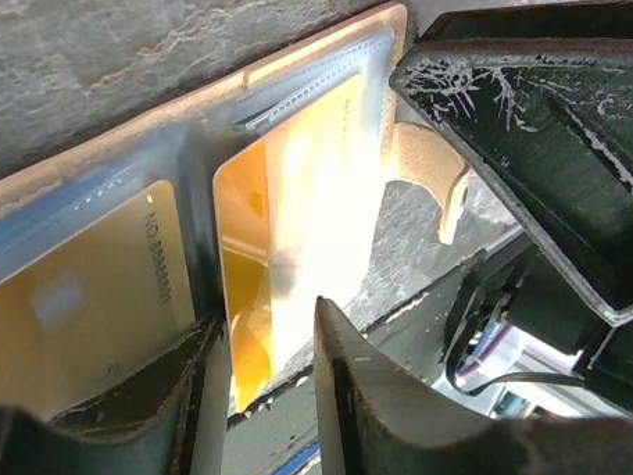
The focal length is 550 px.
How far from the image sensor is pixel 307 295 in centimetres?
17.9

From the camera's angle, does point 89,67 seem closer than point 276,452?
Yes

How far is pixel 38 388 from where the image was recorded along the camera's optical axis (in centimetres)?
10.0

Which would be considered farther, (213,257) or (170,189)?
(213,257)

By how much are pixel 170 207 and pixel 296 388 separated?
12.7 cm

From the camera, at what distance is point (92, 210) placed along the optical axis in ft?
0.314

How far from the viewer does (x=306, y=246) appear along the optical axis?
0.535 ft

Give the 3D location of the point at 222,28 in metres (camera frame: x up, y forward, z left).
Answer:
(0.041, 0.105, 0.018)

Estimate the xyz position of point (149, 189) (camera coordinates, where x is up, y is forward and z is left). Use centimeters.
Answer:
(0.9, 10.5, 3.3)

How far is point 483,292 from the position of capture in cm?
36.1

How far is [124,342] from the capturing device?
0.115 metres

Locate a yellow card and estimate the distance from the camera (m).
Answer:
[282,229], 0.147 m

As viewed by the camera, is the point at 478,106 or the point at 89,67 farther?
the point at 478,106

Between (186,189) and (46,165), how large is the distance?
3.1cm

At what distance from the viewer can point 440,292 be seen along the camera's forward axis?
1.031 ft

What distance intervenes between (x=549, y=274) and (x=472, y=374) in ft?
0.297

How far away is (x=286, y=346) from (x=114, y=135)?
0.106 meters

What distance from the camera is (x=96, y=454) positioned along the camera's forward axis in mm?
43
